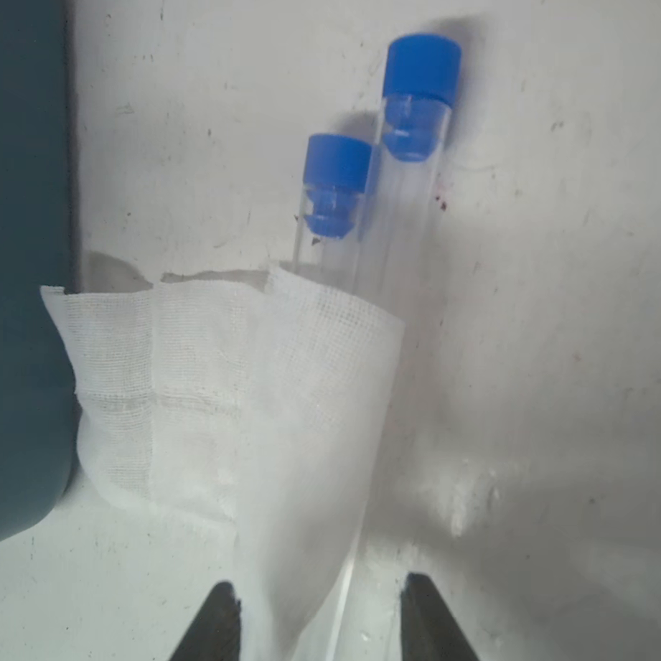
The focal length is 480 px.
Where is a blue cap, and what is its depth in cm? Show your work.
Location: (425, 57)
Edges: (387, 62), (459, 72)
Size in pixels = √((459 − 387)² + (72 − 62)²) = 73 px
Actual size ≈ 1.5 cm
Depth = focal length × actual size ÷ size in pixels = 480 × 1.5 ÷ 73 = 9.9 cm
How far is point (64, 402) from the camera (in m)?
0.179
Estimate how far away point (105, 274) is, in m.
0.174
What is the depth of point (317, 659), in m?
0.128
